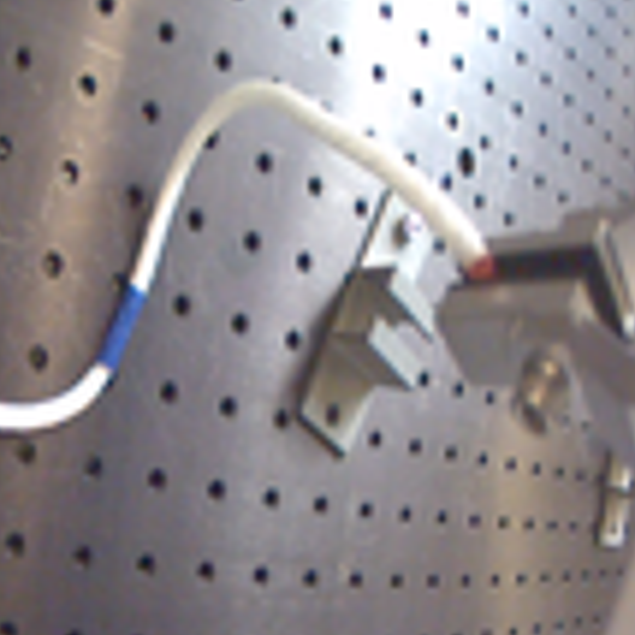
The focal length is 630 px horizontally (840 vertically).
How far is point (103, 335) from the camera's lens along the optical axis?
0.215 meters

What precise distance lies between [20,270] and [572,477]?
0.326m

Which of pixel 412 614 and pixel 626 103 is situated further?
pixel 626 103

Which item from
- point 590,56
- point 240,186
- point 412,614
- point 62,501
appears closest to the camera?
point 62,501

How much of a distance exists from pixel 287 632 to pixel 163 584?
0.061 m

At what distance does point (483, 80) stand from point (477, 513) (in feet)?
0.575

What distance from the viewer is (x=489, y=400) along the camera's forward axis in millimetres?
329

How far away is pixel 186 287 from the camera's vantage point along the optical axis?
9.12 inches

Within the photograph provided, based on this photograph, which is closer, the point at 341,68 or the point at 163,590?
the point at 163,590

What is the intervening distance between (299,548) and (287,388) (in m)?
0.053

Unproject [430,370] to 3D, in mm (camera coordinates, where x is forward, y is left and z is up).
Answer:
(301, -55, -20)

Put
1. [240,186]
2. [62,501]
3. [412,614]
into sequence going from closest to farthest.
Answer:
1. [62,501]
2. [240,186]
3. [412,614]

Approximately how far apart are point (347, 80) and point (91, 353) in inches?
5.58

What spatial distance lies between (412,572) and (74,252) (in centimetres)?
19.3

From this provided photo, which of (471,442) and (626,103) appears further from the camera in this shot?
(626,103)

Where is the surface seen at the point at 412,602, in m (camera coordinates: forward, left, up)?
(0.295, -0.047, -0.106)

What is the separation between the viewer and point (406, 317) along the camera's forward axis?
0.841 feet

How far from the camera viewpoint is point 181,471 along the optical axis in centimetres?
23.1

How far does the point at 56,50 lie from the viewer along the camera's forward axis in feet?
0.663

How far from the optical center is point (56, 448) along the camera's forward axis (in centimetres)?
20.5

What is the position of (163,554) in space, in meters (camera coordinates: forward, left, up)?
(0.226, 0.059, -0.068)

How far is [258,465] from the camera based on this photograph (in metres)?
0.249

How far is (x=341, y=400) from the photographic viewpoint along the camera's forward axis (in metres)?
0.265
